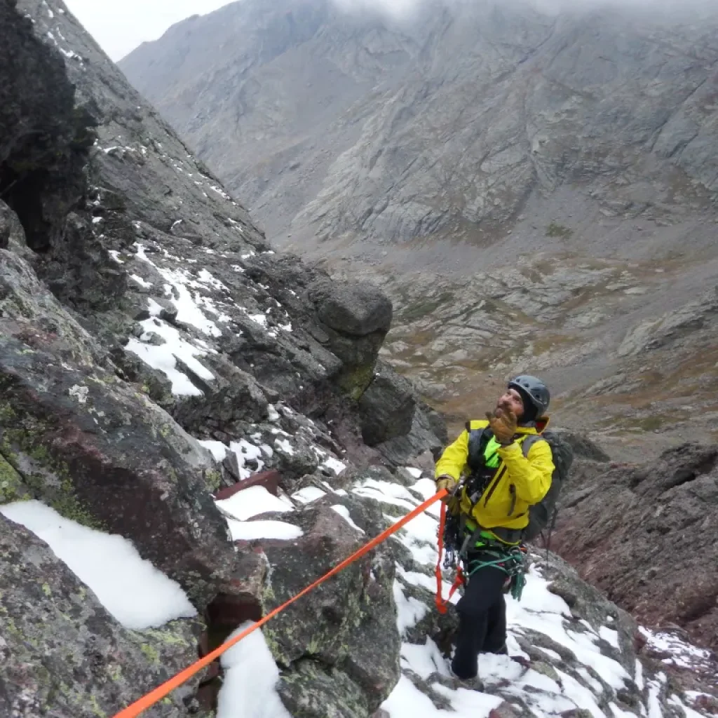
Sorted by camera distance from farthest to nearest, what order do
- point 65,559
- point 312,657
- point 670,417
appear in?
1. point 670,417
2. point 312,657
3. point 65,559

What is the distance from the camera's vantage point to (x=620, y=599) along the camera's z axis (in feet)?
54.2

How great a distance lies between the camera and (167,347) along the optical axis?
13.3m

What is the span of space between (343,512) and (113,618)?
3.18 m

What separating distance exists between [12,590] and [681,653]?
13.5 metres

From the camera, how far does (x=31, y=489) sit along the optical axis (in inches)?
164

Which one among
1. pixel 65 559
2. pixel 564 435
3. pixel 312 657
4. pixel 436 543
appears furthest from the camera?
pixel 564 435

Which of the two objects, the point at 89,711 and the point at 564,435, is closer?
the point at 89,711

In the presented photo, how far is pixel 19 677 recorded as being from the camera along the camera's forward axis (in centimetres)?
291

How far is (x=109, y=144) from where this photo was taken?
26344 millimetres

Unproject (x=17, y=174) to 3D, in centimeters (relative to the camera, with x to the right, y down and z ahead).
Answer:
(-729, -394, 1201)

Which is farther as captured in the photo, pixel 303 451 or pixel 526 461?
pixel 303 451

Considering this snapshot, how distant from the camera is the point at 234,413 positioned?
1346cm

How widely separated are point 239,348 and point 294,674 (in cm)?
1323

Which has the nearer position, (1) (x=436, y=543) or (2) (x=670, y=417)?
(1) (x=436, y=543)

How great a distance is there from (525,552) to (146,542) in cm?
523

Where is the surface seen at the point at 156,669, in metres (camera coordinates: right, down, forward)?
(-1.31, 2.02, 3.65)

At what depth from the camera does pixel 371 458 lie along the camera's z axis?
70.7 feet

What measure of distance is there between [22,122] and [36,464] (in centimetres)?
971

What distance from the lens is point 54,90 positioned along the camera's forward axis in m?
11.6

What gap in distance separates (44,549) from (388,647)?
3600mm

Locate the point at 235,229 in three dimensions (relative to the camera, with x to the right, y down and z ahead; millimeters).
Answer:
(-6127, -6441, 28031)

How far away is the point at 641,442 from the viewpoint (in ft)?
168
